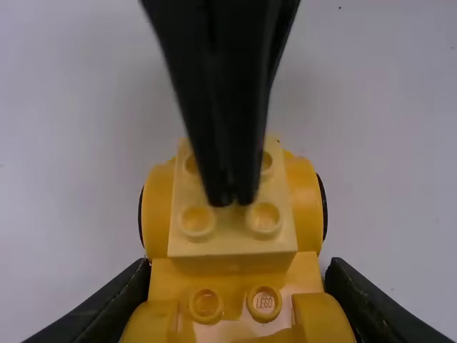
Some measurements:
You point straight at the pale yellow brick at column 232, row 235 after moving 1 mm left and 26 mm up.
